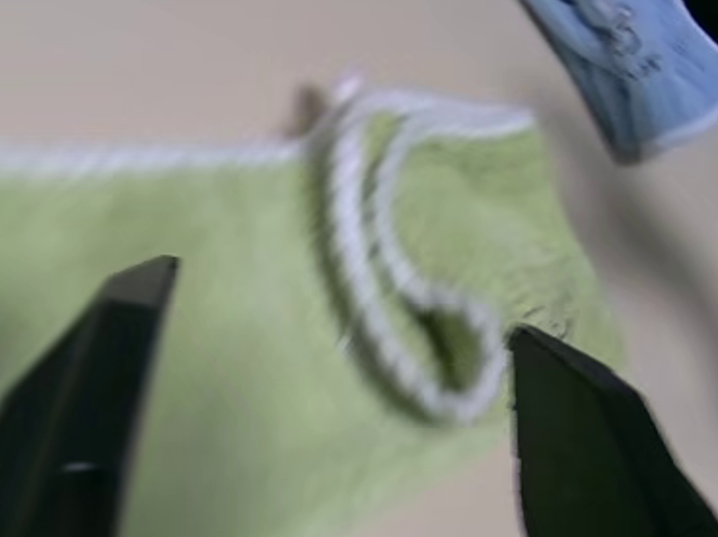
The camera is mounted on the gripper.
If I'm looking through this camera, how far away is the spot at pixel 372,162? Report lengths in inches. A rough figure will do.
Around 10 inches
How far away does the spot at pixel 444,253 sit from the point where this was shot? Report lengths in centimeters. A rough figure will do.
Around 28 centimeters
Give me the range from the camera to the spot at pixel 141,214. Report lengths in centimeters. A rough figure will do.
Around 20 centimeters
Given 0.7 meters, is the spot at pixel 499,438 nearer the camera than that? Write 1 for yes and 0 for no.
1
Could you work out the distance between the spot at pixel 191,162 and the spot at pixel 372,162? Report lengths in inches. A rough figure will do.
Around 3 inches
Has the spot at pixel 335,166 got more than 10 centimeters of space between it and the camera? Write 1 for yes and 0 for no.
1
